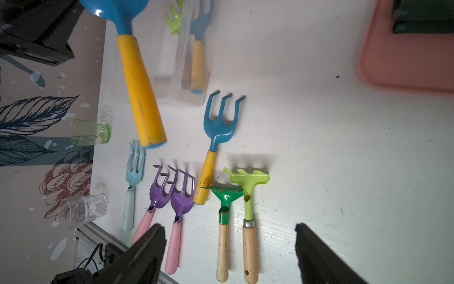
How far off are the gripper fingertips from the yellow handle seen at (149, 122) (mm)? ~103 millimetres
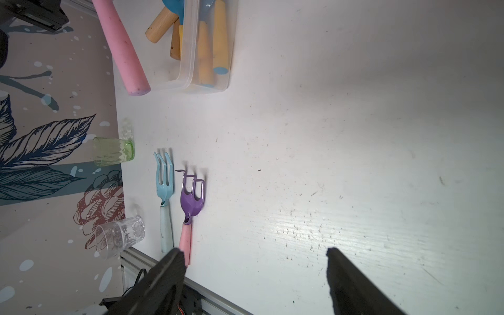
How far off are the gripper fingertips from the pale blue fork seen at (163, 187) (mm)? ~384 millimetres
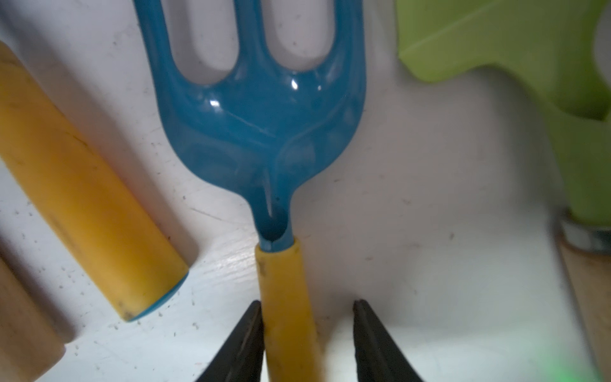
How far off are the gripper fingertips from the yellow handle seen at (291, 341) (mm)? ~17 millimetres
